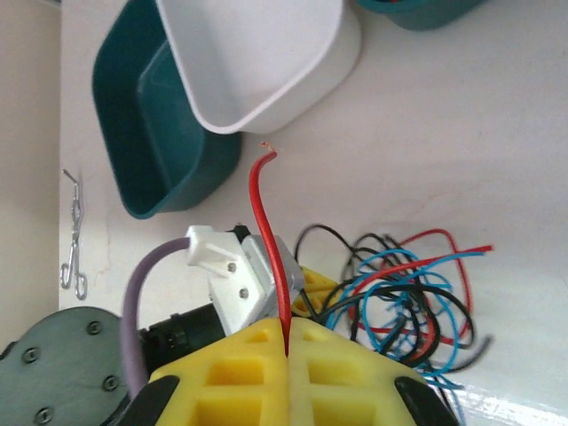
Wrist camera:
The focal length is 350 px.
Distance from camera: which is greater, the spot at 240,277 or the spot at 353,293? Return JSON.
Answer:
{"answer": "spot at 353,293"}
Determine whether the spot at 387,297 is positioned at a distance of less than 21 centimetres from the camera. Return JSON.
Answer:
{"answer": false}
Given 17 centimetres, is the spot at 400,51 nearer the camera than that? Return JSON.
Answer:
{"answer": false}
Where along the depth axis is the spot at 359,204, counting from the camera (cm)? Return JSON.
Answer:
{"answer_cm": 29.7}
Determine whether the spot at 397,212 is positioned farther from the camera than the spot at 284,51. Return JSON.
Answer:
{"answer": false}
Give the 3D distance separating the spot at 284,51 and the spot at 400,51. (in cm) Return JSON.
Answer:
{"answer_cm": 11.6}
